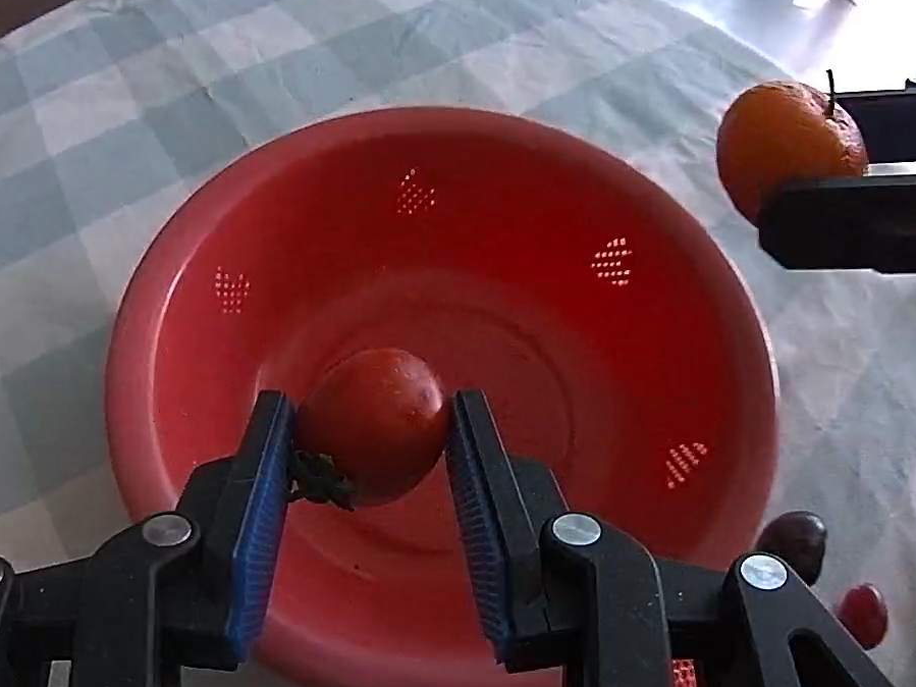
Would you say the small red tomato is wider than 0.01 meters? yes
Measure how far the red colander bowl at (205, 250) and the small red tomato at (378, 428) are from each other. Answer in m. 0.117
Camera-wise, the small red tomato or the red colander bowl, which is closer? small red tomato
